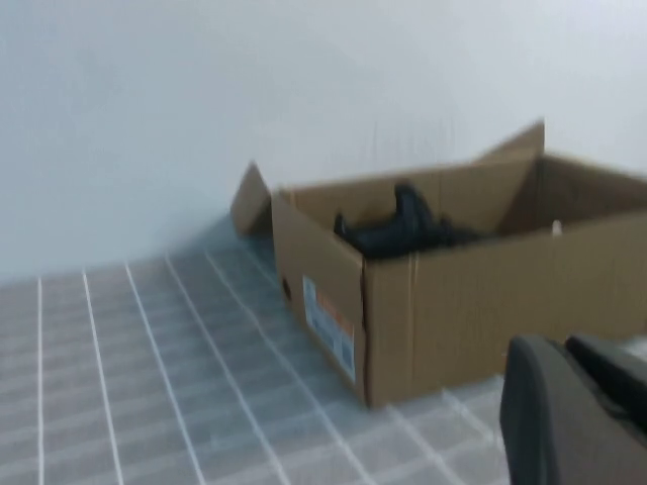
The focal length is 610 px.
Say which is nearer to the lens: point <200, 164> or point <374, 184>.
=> Point <374, 184>
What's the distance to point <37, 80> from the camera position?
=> 61.8 centimetres
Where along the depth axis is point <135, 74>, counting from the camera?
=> 65.1 centimetres
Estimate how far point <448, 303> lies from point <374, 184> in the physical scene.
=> 21.4 centimetres
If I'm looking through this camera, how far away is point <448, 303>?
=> 44.1 centimetres
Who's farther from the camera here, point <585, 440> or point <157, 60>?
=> Point <157, 60>
